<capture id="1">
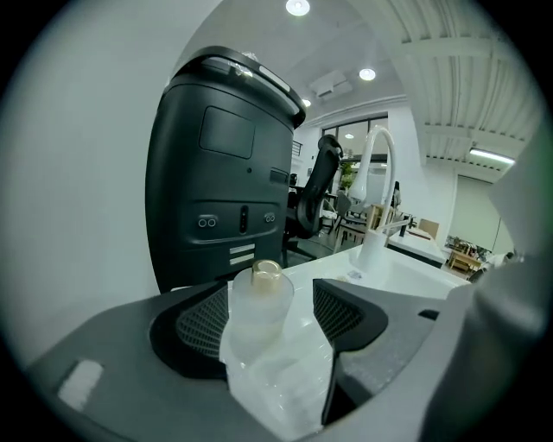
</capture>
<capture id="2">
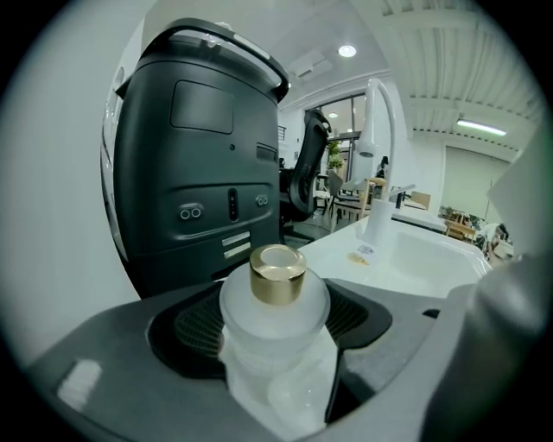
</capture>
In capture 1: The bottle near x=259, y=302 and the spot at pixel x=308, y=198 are 88.3 cm apart.
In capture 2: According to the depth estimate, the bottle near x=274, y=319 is 5.6 cm from the camera.
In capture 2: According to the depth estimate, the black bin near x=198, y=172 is 26.3 cm from the camera.
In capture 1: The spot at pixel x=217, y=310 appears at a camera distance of 7.1 cm.
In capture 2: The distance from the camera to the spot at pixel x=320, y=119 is 77.4 cm.
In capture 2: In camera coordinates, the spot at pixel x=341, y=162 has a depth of 477.4 cm.
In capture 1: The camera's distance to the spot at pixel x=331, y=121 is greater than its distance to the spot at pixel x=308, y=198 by 387.1 cm.
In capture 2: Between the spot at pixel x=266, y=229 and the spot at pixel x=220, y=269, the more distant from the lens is the spot at pixel x=266, y=229.
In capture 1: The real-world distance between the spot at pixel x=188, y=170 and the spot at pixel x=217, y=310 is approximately 32.0 cm.
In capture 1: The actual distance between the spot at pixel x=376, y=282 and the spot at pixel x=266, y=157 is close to 49.9 cm.
